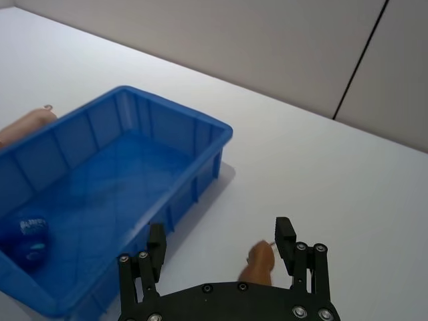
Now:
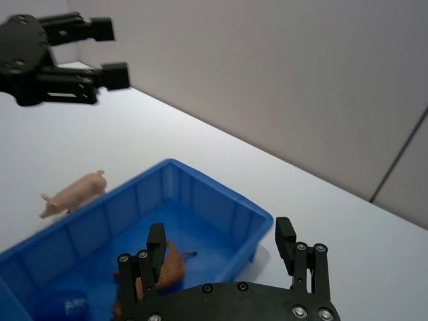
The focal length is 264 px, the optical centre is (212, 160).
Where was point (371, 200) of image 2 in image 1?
[333, 117]
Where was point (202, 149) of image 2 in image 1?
[162, 84]
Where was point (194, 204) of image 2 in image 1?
[154, 131]
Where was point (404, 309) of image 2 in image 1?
[360, 202]
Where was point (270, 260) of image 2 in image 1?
[235, 177]
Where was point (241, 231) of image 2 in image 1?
[203, 150]
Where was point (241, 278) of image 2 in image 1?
[207, 193]
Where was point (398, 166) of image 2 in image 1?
[355, 76]
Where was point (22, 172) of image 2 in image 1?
out of view
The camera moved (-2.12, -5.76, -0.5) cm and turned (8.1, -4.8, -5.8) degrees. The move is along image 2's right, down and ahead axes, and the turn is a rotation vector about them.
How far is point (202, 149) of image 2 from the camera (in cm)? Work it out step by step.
Same point in image 1: (162, 84)
Lens distortion: small
With the camera's turn undone = (162, 84) rotated by (-8.1, 4.8, 5.8) degrees = (192, 120)
Disparity in y = 120 - 149 = -29 px
Pixels from centre = 120 - 160 = -40 px
Depth = (focal length * move down - pixels from centre * move ahead) / disparity = (264 * (-5.76) - (-40) * (-0.5)) / (-29) = (-1520.64 - 20) / (-29) = -1540.64 / (-29) = 53.1 cm
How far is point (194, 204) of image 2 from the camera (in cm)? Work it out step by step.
Same point in image 1: (154, 131)
Lens distortion: small
With the camera's turn undone = (154, 131) rotated by (-8.1, 4.8, 5.8) degrees = (178, 164)
Disparity in y = 164 - 204 = -40 px
Pixels from centre = 164 - 160 = 4 px
Depth = (focal length * move down - pixels from centre * move ahead) / disparity = (264 * (-5.76) - 4 * (-0.5)) / (-40) = (-1520.64 - (-2)) / (-40) = -1518.64 / (-40) = 38.0 cm
